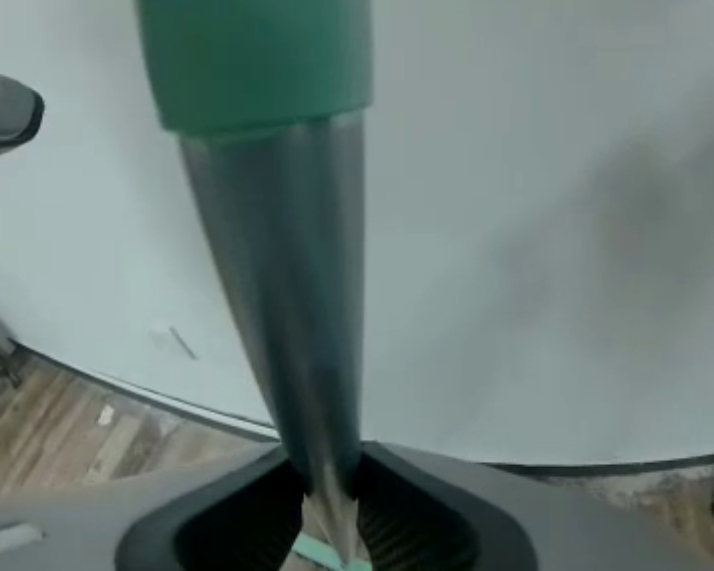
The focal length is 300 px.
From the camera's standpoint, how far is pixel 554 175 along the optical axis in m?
0.221

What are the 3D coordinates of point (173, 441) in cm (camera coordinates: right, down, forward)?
(-49.2, 42.2, 68.3)

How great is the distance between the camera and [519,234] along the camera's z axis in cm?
26.0

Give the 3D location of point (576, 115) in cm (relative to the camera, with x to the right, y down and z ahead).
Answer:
(16.8, -13.0, 19.1)

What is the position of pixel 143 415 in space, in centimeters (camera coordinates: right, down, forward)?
(-59.9, 36.5, 70.1)

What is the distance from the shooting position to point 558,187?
0.744 ft

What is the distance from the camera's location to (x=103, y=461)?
0.633m

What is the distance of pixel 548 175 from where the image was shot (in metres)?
0.223

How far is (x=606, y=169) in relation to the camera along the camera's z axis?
0.683ft

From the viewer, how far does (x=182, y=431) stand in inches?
27.38

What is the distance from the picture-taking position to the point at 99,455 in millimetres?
638

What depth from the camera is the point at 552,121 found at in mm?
198
